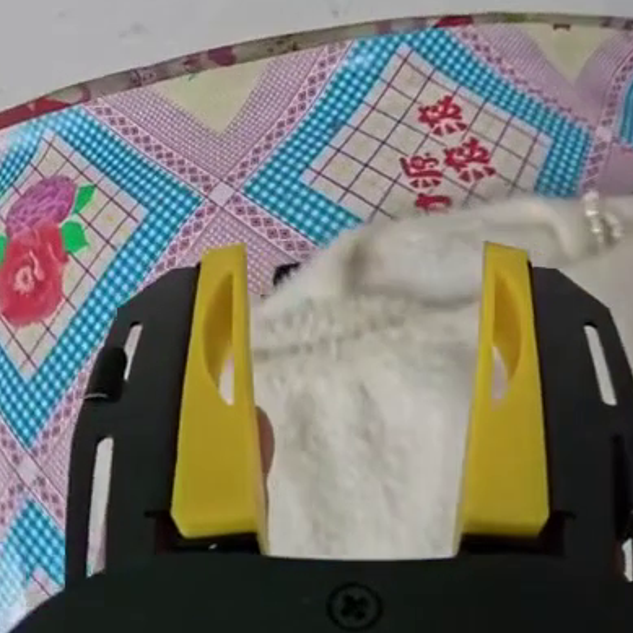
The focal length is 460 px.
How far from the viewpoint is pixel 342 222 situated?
40.2cm

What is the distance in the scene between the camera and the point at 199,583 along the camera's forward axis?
0.054 meters

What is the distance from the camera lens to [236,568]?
0.056 meters

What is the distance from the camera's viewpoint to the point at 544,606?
1.87 inches

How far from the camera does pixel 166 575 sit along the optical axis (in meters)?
0.055

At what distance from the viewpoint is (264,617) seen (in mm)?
51

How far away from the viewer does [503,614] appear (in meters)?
0.048

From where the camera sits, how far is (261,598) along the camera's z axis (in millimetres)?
53
